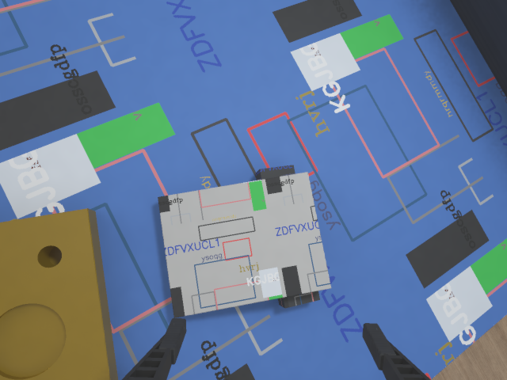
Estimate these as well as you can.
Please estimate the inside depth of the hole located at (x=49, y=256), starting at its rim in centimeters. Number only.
2.0
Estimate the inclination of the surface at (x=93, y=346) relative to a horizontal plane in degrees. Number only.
0
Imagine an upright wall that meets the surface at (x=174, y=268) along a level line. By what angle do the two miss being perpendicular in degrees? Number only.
11
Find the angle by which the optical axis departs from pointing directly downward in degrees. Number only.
16
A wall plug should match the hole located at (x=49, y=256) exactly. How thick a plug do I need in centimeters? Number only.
1.5
